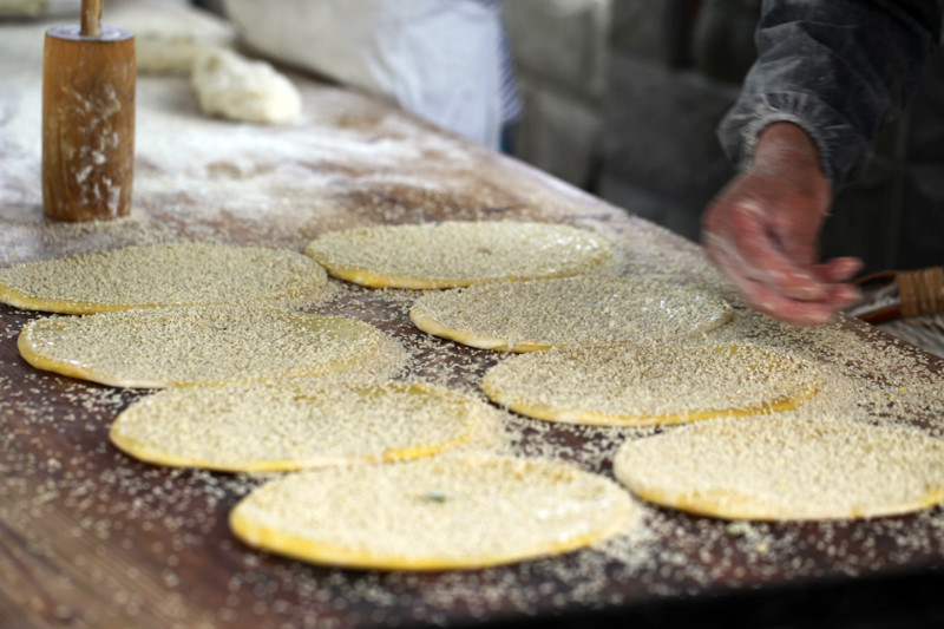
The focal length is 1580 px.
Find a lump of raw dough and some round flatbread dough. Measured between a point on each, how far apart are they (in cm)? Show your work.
Lump of raw dough: at (243, 89), depth ≈ 180.4 cm
Round flatbread dough: at (432, 512), depth ≈ 94.7 cm
Gap in the image plane ≈ 44.4 cm
Depth gap = 180.4 − 94.7 = 85.7 cm
Total distance = √(gap in the image plane² + depth gap²) = √(44.4² + 85.7²) = 96.5 cm
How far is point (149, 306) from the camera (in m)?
1.235
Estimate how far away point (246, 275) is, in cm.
131.2
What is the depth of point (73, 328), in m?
1.177
